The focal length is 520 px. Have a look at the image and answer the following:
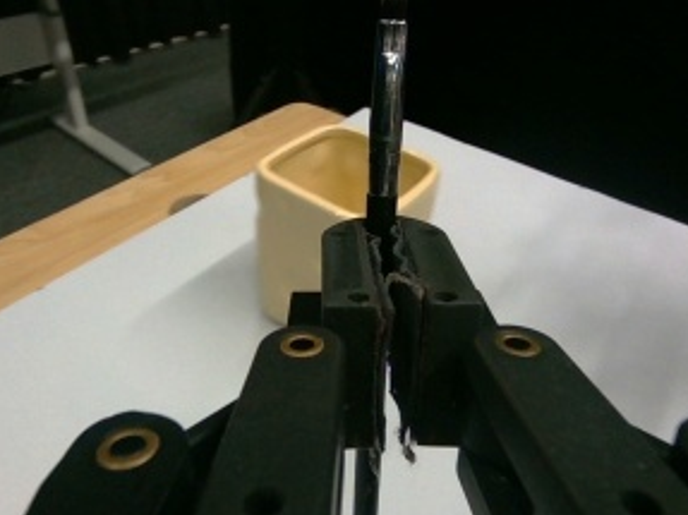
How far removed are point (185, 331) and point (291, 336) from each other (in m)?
0.271

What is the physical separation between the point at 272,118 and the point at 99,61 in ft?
6.112

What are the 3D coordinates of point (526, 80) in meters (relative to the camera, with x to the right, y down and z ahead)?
(0.308, -0.301, 0.880)

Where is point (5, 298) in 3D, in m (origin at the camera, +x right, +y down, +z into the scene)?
(-0.241, 0.029, 0.363)

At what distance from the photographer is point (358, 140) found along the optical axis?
0.321 meters

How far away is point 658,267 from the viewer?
16.68 inches

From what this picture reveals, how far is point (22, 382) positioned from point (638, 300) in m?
0.415

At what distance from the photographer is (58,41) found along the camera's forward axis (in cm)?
148.1

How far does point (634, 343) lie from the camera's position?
35.6 centimetres

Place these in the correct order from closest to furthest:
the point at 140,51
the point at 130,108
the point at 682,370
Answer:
the point at 682,370
the point at 130,108
the point at 140,51

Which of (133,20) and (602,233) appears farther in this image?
(133,20)

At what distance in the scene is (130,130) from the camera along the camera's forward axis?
5.753ft

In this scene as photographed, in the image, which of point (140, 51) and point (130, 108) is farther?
point (140, 51)

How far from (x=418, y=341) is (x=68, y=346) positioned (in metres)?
0.295

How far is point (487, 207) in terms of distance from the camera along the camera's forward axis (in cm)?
46.8

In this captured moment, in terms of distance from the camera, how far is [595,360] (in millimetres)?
342

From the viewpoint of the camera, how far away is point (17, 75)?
185.8 cm

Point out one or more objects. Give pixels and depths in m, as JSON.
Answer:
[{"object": "thin black-handled brush", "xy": [387, 92], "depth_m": 0.091}]
